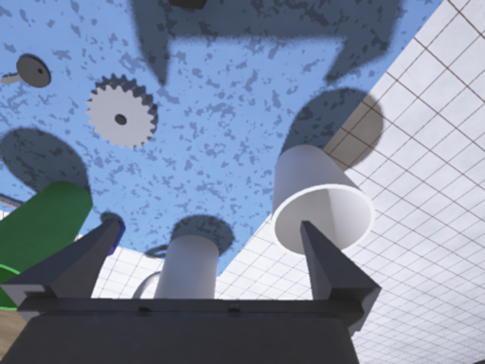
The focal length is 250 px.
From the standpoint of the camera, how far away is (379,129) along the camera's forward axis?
0.753 feet

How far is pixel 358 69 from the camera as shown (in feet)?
0.654

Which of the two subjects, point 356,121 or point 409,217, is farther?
point 409,217

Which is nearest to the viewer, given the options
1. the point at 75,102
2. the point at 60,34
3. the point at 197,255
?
the point at 60,34

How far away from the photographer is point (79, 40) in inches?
7.36

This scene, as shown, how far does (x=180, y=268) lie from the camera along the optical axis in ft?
0.889

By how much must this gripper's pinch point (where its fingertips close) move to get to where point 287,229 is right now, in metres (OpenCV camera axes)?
(0.059, 0.017, 0.070)

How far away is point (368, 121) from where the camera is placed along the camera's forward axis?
0.737 feet

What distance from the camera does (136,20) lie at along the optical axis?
0.180 meters

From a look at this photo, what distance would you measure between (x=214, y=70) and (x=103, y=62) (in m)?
0.086

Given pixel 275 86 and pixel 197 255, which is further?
pixel 197 255

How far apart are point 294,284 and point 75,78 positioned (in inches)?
14.21

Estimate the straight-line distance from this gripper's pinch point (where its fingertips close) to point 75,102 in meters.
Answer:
0.167

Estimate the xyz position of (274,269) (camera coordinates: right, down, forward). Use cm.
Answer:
(4.5, 12.3, 35.2)

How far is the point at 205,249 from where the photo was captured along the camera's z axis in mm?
300

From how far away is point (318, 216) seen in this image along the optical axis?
237 millimetres

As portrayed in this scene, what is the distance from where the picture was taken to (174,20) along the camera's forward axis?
180 millimetres

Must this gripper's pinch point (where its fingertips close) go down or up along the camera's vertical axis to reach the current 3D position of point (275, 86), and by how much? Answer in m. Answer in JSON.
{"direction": "up", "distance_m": 0.105}

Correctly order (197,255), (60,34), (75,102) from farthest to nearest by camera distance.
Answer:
(197,255) > (75,102) > (60,34)

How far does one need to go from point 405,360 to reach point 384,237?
43.0 cm

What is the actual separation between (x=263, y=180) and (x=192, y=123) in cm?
9.2

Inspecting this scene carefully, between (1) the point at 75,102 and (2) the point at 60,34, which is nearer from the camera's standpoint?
(2) the point at 60,34

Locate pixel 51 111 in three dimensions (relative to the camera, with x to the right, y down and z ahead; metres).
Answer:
(-0.167, -0.062, 0.219)

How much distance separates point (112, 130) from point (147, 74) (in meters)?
0.057

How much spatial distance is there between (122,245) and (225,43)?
0.270 m

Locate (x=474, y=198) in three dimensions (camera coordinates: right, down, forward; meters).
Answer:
(0.258, 0.018, 0.278)

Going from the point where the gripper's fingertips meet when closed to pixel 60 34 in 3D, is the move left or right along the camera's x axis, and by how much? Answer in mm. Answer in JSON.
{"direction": "left", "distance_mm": 115}
